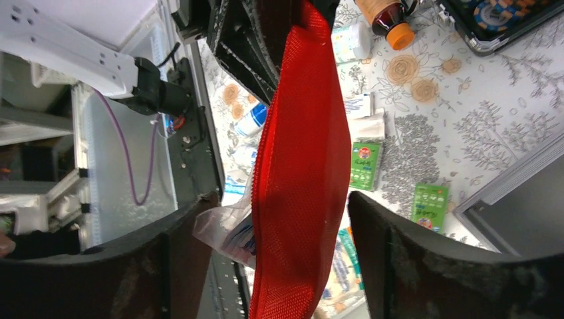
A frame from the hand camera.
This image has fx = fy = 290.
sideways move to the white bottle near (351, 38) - 8.5 cm to the right
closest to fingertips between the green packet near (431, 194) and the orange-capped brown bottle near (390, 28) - the green packet
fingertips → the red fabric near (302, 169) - 3.9 cm
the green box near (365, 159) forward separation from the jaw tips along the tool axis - 15.8 cm
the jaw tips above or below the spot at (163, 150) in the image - below
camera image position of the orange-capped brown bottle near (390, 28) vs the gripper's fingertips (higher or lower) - higher
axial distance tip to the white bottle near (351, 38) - 27.4 cm
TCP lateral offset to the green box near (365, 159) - 10.4 cm to the right
